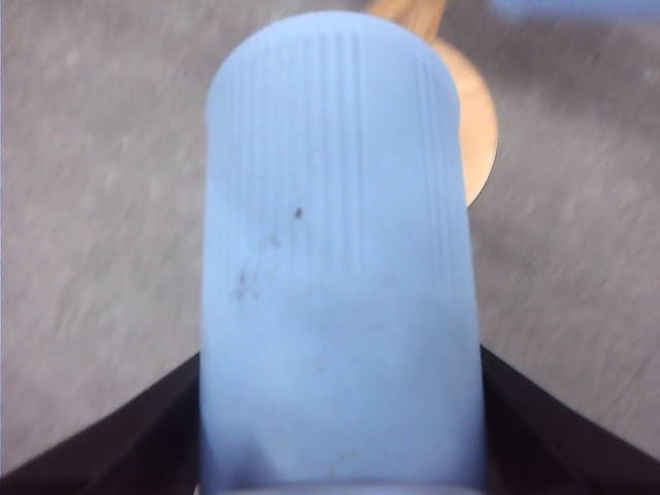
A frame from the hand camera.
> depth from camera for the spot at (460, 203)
It's roughly 95 mm from the lens.
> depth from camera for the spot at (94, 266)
It's roughly 291 mm from the lens.
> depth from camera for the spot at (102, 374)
It's roughly 275 mm from the lens.
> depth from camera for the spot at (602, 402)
It's roughly 278 mm from the lens.
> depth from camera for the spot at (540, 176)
It's roughly 312 mm from the lens.
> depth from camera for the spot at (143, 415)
It's roughly 76 mm from the lens.
